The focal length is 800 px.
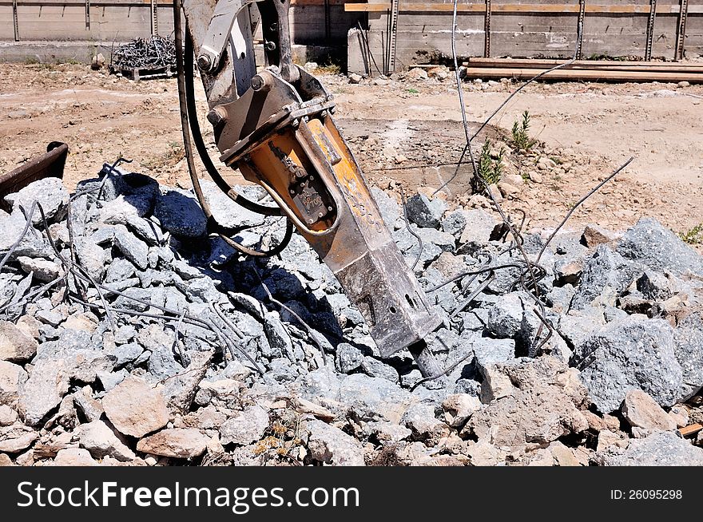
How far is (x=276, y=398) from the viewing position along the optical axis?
389cm

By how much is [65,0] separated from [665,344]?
548 inches

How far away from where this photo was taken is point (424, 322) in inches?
167

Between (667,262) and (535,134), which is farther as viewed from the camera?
(535,134)

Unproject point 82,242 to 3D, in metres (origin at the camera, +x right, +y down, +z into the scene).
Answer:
(-1.63, -0.11, 4.84)

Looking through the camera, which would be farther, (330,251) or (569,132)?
(569,132)

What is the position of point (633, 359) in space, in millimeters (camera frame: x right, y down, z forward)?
(1408, 492, 3980)

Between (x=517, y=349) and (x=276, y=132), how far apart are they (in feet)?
5.84

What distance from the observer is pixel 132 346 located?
4.22 m

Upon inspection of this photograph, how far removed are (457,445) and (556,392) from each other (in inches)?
21.7

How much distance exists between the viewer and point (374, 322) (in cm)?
427

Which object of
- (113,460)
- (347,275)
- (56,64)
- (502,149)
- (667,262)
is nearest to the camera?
(113,460)

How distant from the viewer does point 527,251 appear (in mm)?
5520

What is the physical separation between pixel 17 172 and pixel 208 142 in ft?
14.6

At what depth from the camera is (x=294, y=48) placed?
14617mm

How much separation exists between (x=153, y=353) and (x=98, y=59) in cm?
1135

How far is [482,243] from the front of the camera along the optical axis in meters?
5.68

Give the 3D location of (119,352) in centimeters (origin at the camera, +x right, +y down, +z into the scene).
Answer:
(-121, 48, 418)

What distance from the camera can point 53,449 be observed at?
350cm

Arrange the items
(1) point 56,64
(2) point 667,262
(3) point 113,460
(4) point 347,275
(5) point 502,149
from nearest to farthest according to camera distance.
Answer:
(3) point 113,460 < (4) point 347,275 < (2) point 667,262 < (5) point 502,149 < (1) point 56,64

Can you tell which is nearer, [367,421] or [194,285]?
[367,421]

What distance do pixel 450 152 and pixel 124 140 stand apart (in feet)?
12.8

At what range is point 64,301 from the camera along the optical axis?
4.60 m
